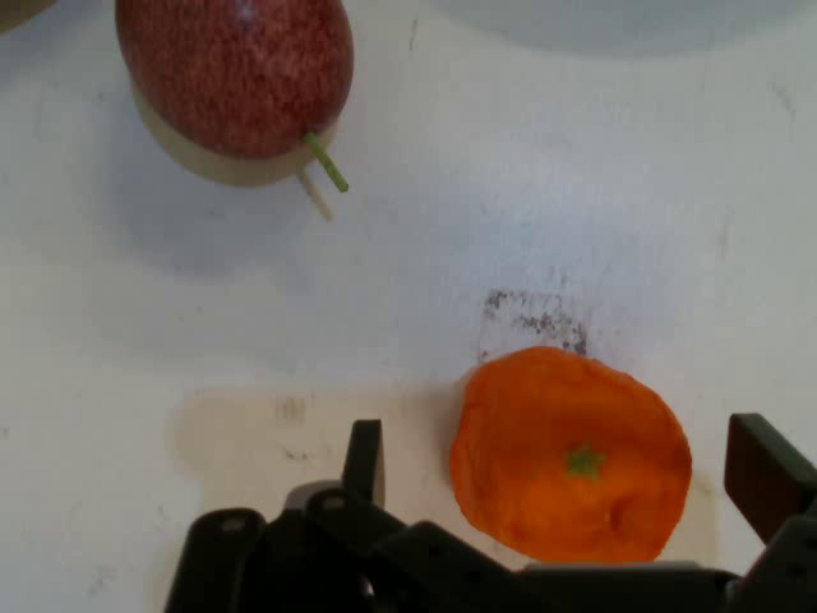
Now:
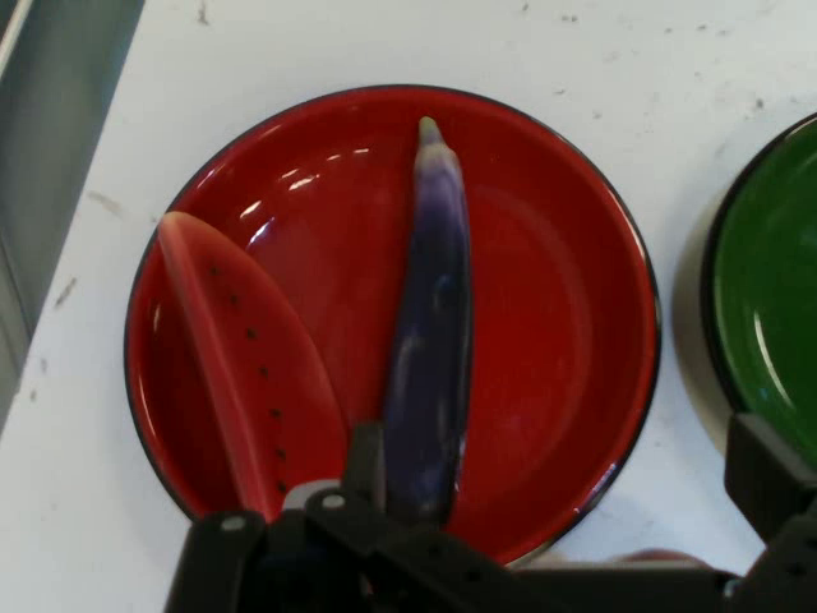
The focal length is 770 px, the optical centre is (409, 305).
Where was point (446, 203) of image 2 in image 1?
out of view
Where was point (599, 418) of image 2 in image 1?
out of view
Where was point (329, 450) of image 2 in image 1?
out of view
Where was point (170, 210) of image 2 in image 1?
out of view
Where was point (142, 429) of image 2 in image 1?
out of view
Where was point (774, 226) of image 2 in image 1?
out of view
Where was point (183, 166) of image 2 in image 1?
out of view
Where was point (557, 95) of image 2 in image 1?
out of view
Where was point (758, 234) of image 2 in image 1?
out of view
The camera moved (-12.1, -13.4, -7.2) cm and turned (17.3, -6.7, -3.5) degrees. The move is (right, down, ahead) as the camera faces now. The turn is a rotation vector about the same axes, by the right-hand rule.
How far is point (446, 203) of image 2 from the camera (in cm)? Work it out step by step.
Same point in image 1: out of view, so can't triangulate
Depth by eye ≈ 37.0 cm
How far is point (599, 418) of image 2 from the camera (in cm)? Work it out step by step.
Same point in image 1: out of view, so can't triangulate
Depth by eye ≈ 34.1 cm
